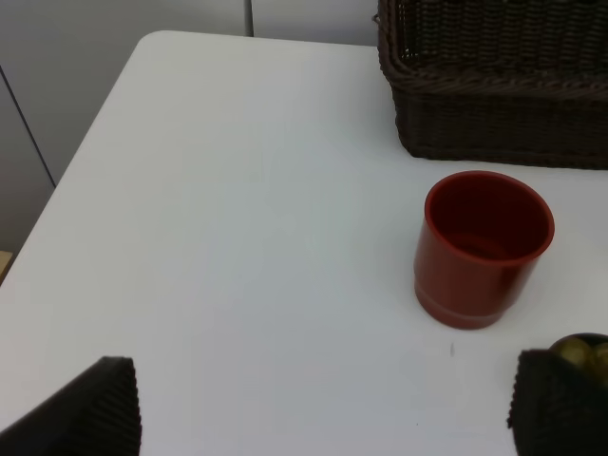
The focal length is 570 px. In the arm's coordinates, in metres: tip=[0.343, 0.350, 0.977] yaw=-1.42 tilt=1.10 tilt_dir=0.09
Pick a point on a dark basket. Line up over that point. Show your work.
Dark basket: pixel (497, 80)
Where the gripper would land: below the image
Offset right in the image ≈ 0.156 m
Offset up in the image ≈ 0.308 m
Image right, in the arm's axes = (cos(yaw), sin(yaw)) = (cos(-1.42), sin(-1.42)) = (0.150, -0.989)
Image up, in the arm's axes = (-sin(yaw), cos(yaw)) = (0.989, 0.150)
Move = offset right × image right + offset up × image up = 0.156 × (0.150, -0.989) + 0.308 × (0.989, 0.150) = (0.328, -0.108) m
Goal = tip + move = (0.343, 0.350) + (0.328, -0.108) = (0.671, 0.242) m
Distance to move = √(0.328² + (-0.108)²) = 0.345 m
Already lined up (within 0.02 m)? 0.345 ≥ 0.02, so no
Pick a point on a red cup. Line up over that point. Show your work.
Red cup: pixel (488, 228)
Where the gripper would land: below the image
Offset right in the image ≈ 0.153 m
Offset up in the image ≈ 0.215 m
Image right, in the arm's axes = (cos(yaw), sin(yaw)) = (cos(-1.42), sin(-1.42)) = (0.150, -0.989)
Image up, in the arm's axes = (-sin(yaw), cos(yaw)) = (0.989, 0.150)
Move = offset right × image right + offset up × image up = 0.153 × (0.150, -0.989) + 0.215 × (0.989, 0.150) = (0.236, -0.119) m
Goal = tip + move = (0.343, 0.350) + (0.236, -0.119) = (0.579, 0.231) m
Distance to move = √(0.236² + (-0.119)²) = 0.264 m
Already lined up (within 0.02 m)? 0.264 ≥ 0.02, so no
